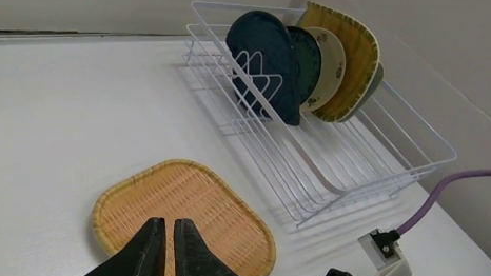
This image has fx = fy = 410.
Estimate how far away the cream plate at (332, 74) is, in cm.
70.3
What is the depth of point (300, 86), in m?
0.69
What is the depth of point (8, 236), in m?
0.43
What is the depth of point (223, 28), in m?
0.90
